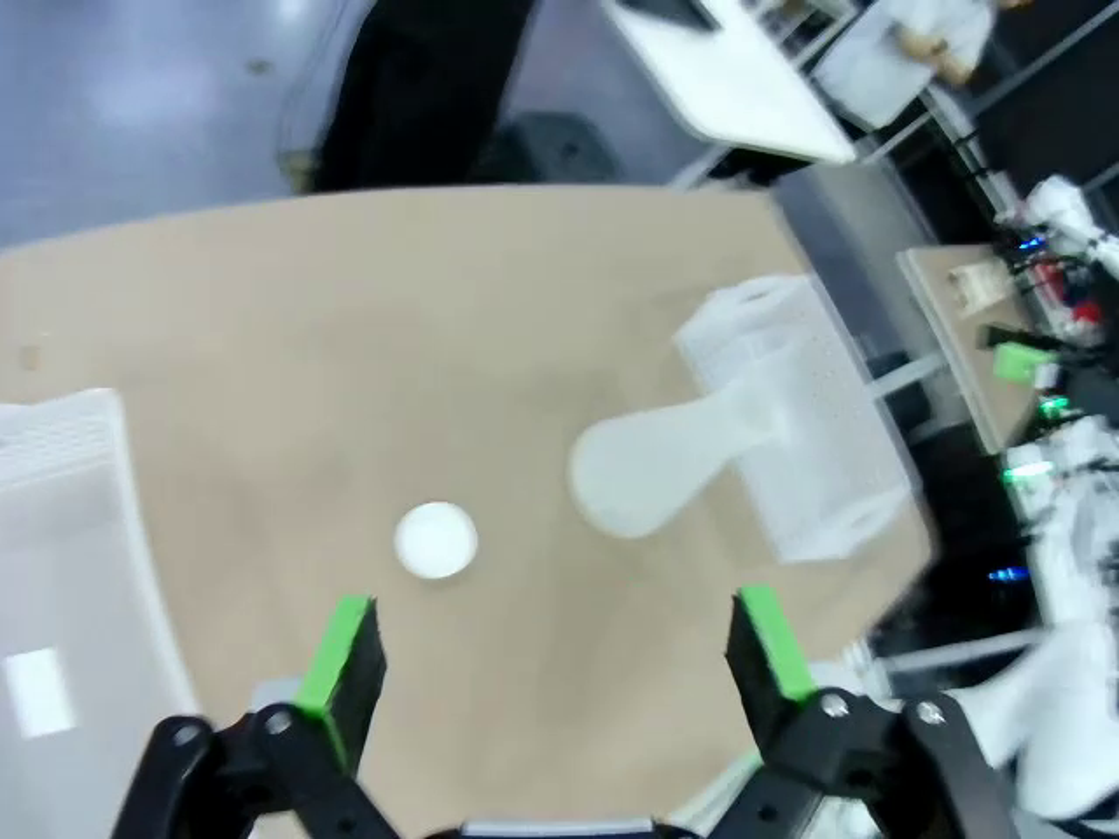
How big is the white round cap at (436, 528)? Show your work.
True span ≈ 5.3 cm
Opposite edges: (436, 502), (436, 577)
Apparent span = 577 - 502 = 75 px
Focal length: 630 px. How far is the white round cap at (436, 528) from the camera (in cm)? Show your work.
Distance = focal length * true span / apparent span = 630 * 5.3 / 75 = 44.5 cm
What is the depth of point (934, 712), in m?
0.086
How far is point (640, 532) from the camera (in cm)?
51.1
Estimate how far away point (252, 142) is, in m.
1.445
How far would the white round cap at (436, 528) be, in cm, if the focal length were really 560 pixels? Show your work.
Distance = focal length * true span / apparent span = 560 * 5.3 / 75 = 39.6 cm
